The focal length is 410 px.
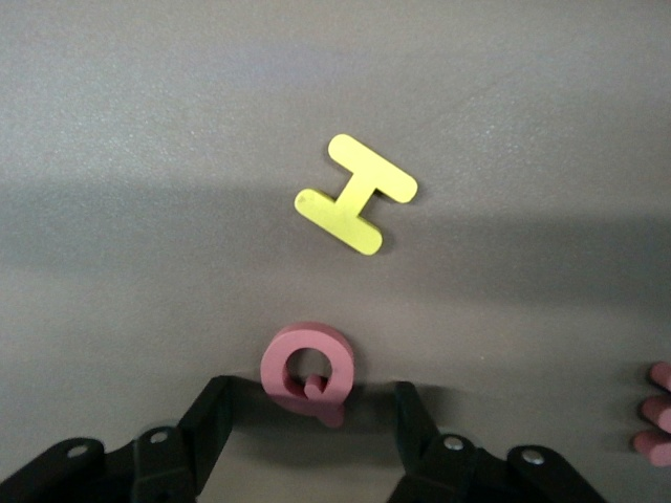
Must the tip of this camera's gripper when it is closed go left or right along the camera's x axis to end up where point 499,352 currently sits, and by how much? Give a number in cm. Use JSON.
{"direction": "right", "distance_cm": 6.7}

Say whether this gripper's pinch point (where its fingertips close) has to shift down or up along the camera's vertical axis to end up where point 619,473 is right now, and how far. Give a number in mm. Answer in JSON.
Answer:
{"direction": "down", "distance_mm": 18}

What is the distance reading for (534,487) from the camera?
0.302 ft

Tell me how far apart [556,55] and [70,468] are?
17.9 cm

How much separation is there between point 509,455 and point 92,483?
0.106 metres

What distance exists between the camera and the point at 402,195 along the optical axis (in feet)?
0.423

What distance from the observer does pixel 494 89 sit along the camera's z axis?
0.130 m

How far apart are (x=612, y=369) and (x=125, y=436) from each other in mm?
182

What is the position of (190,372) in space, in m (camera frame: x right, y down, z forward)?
(-0.055, 0.043, 0.149)

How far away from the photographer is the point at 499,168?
0.134 metres

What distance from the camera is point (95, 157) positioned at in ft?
0.450

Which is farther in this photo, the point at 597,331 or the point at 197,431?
the point at 597,331

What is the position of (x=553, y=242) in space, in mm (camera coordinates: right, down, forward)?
(73, -5, 137)

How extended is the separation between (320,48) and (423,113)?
1.53 inches

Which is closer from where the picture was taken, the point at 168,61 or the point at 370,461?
the point at 168,61

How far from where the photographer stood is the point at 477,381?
5.74 inches

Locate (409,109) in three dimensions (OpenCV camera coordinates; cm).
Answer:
(2.3, -4.8, 13.2)

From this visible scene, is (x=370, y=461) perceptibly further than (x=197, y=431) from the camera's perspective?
Yes

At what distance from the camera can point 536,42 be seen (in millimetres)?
127

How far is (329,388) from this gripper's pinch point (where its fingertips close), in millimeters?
31

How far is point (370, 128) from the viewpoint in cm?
13.3

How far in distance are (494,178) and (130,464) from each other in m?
0.137

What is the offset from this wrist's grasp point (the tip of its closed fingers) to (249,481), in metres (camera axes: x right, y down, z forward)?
(-0.024, 0.025, -0.009)

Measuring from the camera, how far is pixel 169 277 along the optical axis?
0.470 ft

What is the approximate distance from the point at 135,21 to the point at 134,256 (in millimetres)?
77
